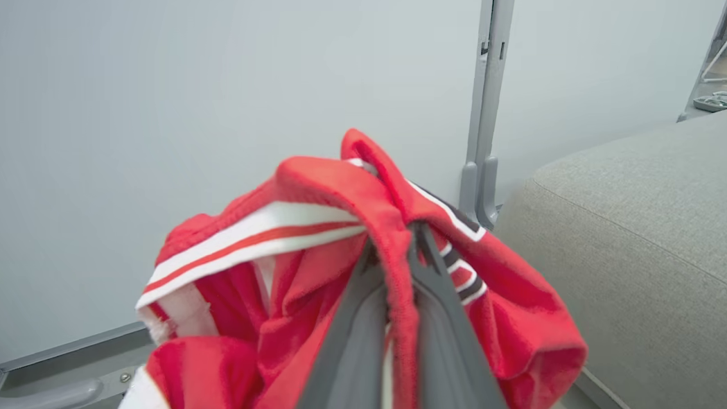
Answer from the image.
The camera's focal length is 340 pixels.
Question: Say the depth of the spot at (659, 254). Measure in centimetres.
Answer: 36.5 cm.

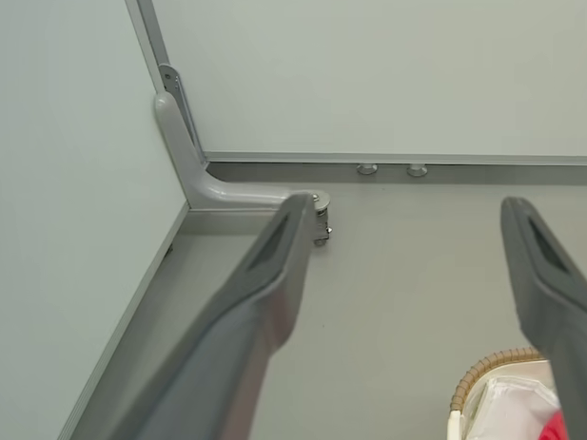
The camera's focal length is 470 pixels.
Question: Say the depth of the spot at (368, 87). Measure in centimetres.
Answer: 76.4 cm.

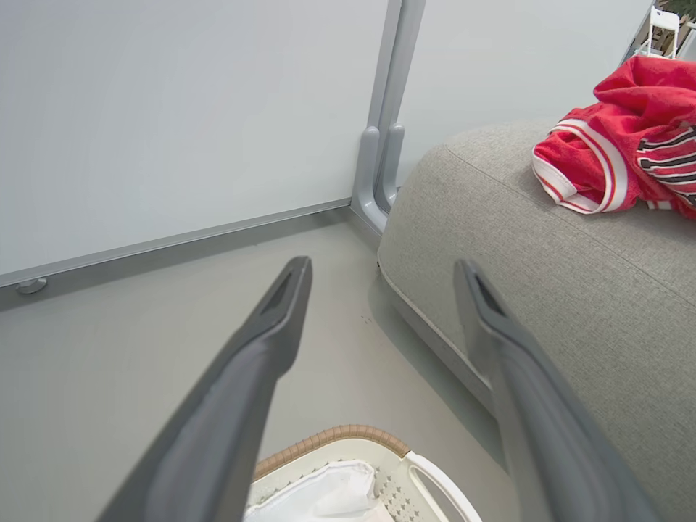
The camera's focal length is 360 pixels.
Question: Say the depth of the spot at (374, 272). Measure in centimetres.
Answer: 75.3 cm.

